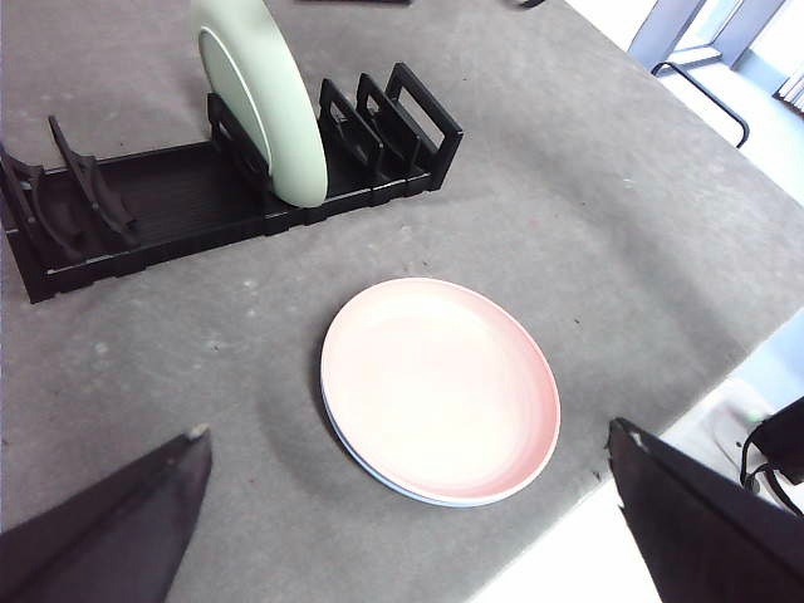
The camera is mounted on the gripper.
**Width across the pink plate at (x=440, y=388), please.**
That'd be about 0.205 m.

